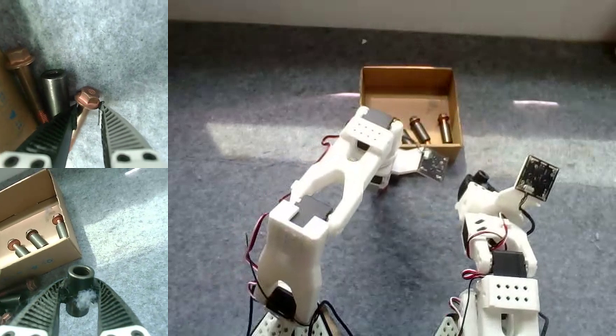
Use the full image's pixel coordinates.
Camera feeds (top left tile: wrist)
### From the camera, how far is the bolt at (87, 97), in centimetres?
From where the picture was taken, the bolt at (87, 97) is about 10.9 centimetres away.

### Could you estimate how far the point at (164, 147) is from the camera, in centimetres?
Measured from the camera, the point at (164, 147) is 15.2 centimetres away.

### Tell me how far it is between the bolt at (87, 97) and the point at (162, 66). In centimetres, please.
The point at (162, 66) lies at a distance from the bolt at (87, 97) of about 6.1 centimetres.

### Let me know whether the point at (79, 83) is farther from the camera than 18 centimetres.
nope

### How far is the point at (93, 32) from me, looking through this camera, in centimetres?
From where the picture was taken, the point at (93, 32) is about 10.4 centimetres away.

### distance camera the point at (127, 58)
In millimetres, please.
From the viewpoint of this photo, the point at (127, 58) is 113 millimetres away.

